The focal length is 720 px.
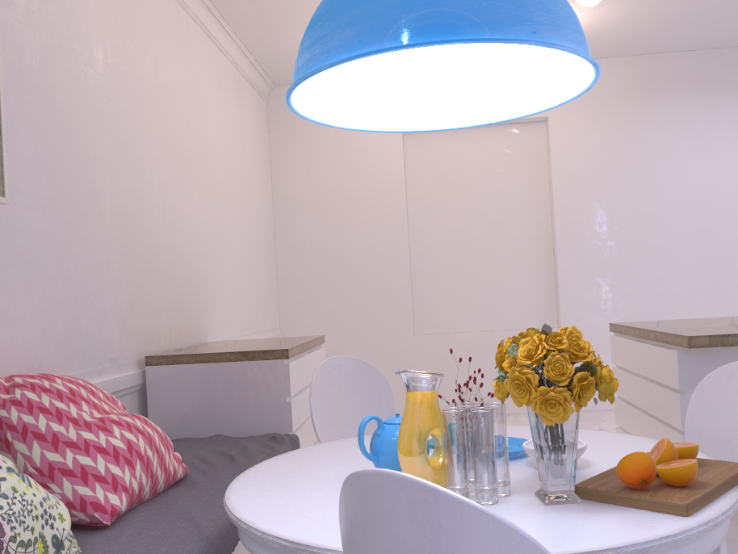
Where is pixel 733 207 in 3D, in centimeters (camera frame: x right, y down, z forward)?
(299, -57, 588)

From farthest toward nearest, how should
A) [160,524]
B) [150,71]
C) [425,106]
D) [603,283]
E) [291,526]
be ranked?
[603,283]
[150,71]
[160,524]
[425,106]
[291,526]

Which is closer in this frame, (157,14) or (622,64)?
(157,14)

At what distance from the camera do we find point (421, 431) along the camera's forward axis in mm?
1445

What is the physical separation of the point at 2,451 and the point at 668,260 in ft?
17.5

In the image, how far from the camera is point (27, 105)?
8.09ft

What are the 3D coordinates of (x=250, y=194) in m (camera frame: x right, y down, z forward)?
(-0.90, -0.63, 5.48)

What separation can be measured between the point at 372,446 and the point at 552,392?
492 millimetres

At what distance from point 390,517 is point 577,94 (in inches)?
35.6

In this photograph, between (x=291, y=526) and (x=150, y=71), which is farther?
(x=150, y=71)

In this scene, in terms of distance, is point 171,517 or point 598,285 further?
point 598,285

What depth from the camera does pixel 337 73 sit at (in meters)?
1.48

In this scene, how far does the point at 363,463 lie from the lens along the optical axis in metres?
1.81

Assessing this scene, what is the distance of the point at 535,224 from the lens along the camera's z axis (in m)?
6.16

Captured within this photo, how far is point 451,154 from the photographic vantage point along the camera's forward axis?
245 inches

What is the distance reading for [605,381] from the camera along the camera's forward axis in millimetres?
1407

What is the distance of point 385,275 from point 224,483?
13.0 feet

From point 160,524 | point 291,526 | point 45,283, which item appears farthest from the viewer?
point 45,283

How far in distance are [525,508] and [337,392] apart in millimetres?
1270

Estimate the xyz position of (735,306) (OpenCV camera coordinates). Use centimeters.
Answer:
(300, 24, 586)

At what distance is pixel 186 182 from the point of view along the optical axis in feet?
13.3

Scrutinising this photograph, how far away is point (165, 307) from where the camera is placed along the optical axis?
3.60 m

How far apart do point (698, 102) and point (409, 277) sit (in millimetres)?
2781
